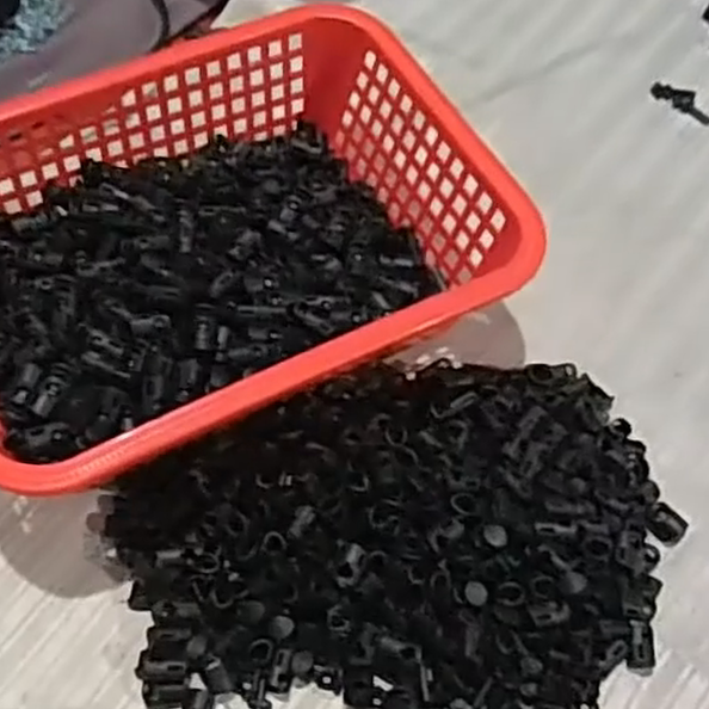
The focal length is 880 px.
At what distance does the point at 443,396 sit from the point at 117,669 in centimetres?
21.1

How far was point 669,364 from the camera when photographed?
0.512 metres

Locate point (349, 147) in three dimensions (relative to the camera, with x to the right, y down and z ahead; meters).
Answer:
(-0.006, -0.122, 0.553)

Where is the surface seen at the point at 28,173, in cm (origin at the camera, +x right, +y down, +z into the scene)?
(-18.3, -9.8, 48.5)

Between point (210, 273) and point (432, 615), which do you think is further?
point (210, 273)

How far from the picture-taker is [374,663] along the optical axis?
15.73 inches

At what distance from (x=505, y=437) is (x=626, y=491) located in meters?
0.070

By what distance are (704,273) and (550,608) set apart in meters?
0.247

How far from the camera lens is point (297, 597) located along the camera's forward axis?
0.398 metres

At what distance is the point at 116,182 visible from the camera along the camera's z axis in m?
0.495

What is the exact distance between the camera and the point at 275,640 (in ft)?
1.287

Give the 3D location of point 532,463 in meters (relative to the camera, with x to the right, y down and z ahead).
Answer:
(0.084, 0.055, 0.430)

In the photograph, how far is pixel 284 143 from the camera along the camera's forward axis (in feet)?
1.780

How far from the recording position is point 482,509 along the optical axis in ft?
1.370

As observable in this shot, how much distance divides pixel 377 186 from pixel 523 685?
0.296 meters

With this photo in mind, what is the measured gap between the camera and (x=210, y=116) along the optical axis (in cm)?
52.3

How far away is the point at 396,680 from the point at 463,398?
0.479ft

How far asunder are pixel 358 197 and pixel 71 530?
25.3 cm

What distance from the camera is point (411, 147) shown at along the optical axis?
0.512 meters
